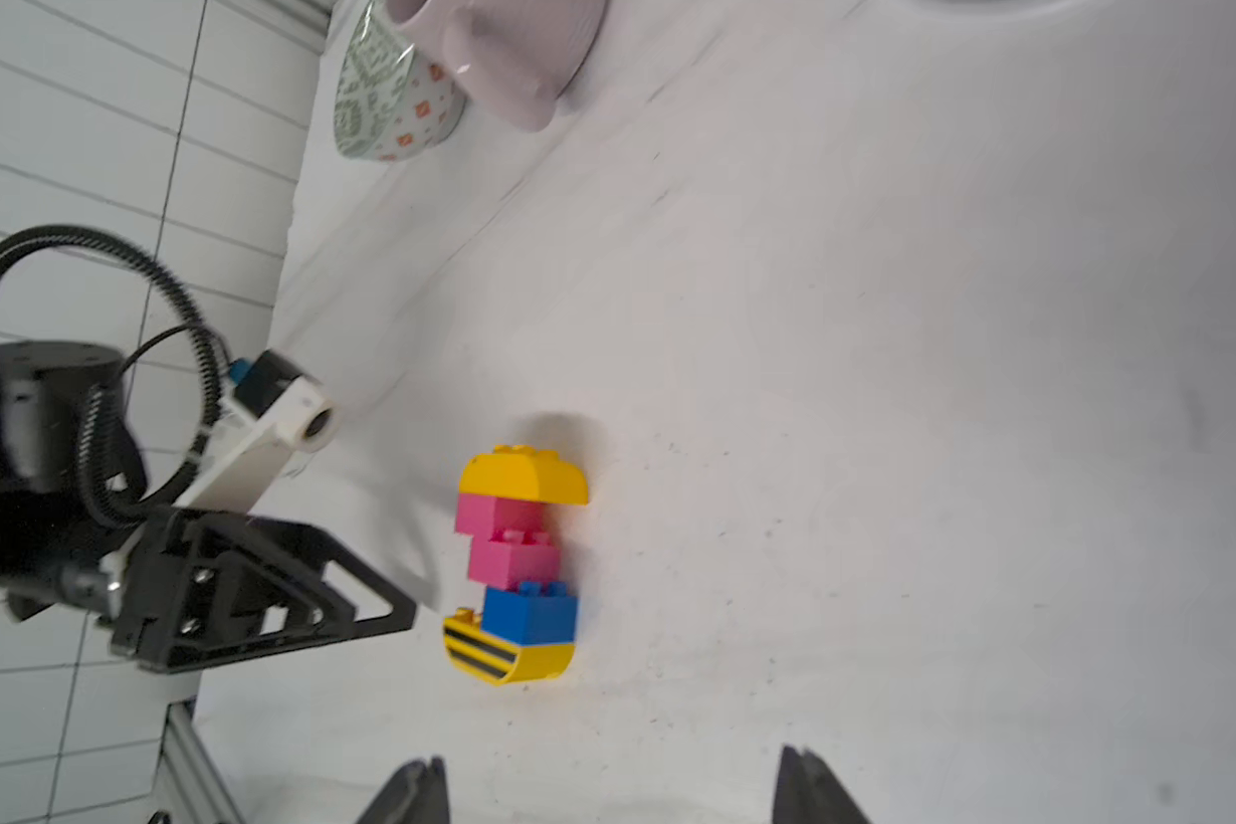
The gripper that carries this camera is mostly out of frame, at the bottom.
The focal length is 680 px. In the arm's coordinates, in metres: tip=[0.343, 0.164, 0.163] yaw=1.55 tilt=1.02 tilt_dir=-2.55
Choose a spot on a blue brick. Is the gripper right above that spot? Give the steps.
Blue brick: at (535, 616)
Where the gripper would land: (950, 722)
Gap right in the image: about -0.160 m
Gap up in the image: about 0.030 m
Image right, in the arm's axes = (cos(yaw), sin(yaw)) = (cos(1.55), sin(1.55)) = (0.021, 1.000)
Image up, in the arm's axes = (-sin(yaw), cos(yaw)) = (-1.000, 0.021)
Move = gap right * image right + gap up * image up = -0.160 * (0.021, 1.000) + 0.030 * (-1.000, 0.021) = (-0.033, -0.159) m
Target = tip + move = (0.343, 0.164) + (-0.033, -0.159) = (0.310, 0.005) m
Length of the move = sqrt((-0.033)^2 + (-0.159)^2) = 0.162 m
Lined up (within 0.02 m)? 0.162 >= 0.02, so no
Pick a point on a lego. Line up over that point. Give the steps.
Lego: at (522, 473)
Where the gripper would land: (950, 722)
Gap right in the image: about -0.162 m
Gap up in the image: about 0.088 m
Image right, in the arm's axes = (cos(yaw), sin(yaw)) = (cos(1.55), sin(1.55)) = (0.021, 1.000)
Image up, in the arm's axes = (-sin(yaw), cos(yaw)) = (-1.000, 0.021)
Move = gap right * image right + gap up * image up = -0.162 * (0.021, 1.000) + 0.088 * (-1.000, 0.021) = (-0.091, -0.160) m
Target = tip + move = (0.343, 0.164) + (-0.091, -0.160) = (0.252, 0.004) m
Length of the move = sqrt((-0.091)^2 + (-0.160)^2) = 0.184 m
Lined up already (within 0.02 m)? 0.184 >= 0.02, so no
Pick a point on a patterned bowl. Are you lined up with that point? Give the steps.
Patterned bowl: at (401, 100)
Where the gripper would land: (950, 722)
Gap right in the image: about -0.246 m
Gap up in the image: about 0.307 m
Image right, in the arm's axes = (cos(yaw), sin(yaw)) = (cos(1.55), sin(1.55)) = (0.021, 1.000)
Image up, in the arm's axes = (-sin(yaw), cos(yaw)) = (-1.000, 0.021)
Move = gap right * image right + gap up * image up = -0.246 * (0.021, 1.000) + 0.307 * (-1.000, 0.021) = (-0.312, -0.240) m
Target = tip + move = (0.343, 0.164) + (-0.312, -0.240) = (0.031, -0.076) m
Length of the move = sqrt((-0.312)^2 + (-0.240)^2) = 0.394 m
Lined up (within 0.02 m)? 0.394 >= 0.02, so no
